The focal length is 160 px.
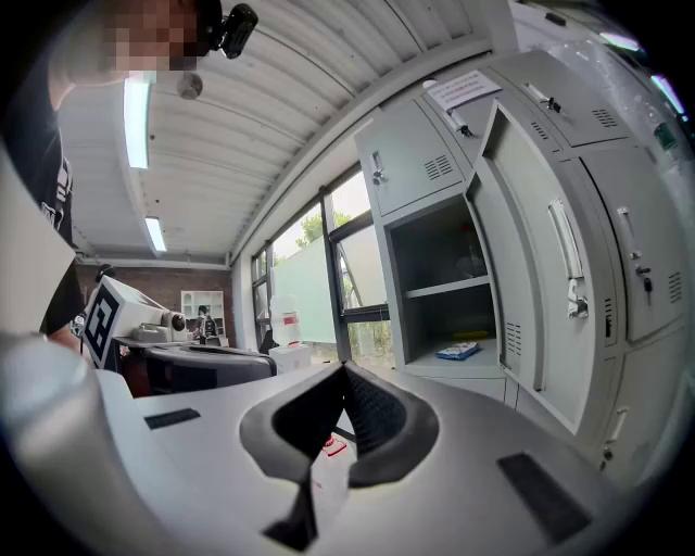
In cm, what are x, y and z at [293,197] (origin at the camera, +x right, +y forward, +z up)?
(-68.3, 190.3, 105.0)

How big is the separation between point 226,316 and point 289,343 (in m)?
3.13

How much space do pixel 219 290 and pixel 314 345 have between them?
3048 millimetres

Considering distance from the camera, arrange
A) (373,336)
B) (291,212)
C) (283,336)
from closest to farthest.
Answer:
(283,336), (373,336), (291,212)

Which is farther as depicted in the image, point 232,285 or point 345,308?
point 232,285

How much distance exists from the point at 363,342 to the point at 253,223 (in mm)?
2458

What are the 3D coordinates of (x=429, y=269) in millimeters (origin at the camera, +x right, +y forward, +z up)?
(376, 708, 45)

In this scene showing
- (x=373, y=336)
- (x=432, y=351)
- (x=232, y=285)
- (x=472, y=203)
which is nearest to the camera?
(x=472, y=203)

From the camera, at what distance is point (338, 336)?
5.065 ft

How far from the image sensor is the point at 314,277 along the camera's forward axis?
1.93 metres

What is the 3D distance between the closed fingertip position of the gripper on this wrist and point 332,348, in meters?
1.78

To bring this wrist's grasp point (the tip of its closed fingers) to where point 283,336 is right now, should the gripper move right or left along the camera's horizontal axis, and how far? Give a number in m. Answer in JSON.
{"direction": "left", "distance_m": 0.533}

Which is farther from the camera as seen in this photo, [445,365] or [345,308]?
[345,308]

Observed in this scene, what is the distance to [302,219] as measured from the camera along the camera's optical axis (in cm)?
218.5

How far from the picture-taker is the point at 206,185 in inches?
62.10

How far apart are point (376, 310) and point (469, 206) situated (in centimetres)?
107.7

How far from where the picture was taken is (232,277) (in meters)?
3.56

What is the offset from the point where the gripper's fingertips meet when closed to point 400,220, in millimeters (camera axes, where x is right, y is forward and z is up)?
(162, 350, 226)

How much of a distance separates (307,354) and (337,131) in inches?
80.99

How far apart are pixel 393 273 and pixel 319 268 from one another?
4.849 feet

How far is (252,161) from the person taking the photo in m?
1.51

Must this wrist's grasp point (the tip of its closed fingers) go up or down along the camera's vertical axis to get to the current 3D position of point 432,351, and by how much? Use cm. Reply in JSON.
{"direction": "down", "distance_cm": 18.3}

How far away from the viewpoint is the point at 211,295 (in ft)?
10.46

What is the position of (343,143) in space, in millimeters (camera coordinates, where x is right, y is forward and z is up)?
(-36, 1280, 1272)

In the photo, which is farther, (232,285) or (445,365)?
(232,285)

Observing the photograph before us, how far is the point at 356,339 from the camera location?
160.1 cm

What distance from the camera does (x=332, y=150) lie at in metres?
1.34
